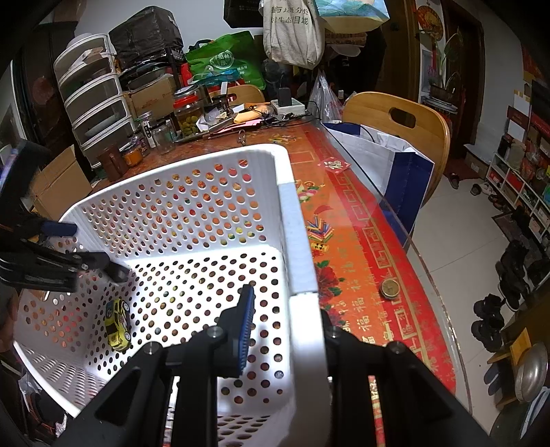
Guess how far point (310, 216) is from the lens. Along the camera's viewing axis, point (310, 216) is 28 cm out.
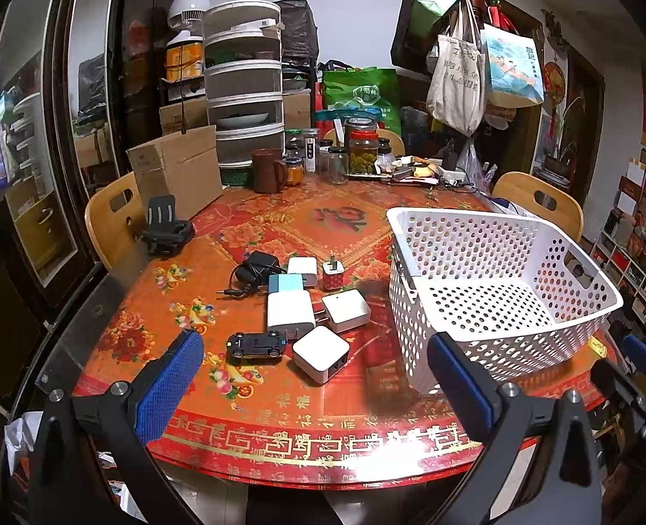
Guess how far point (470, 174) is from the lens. Along the camera's viewing axis, point (470, 174) is 94 cm out.
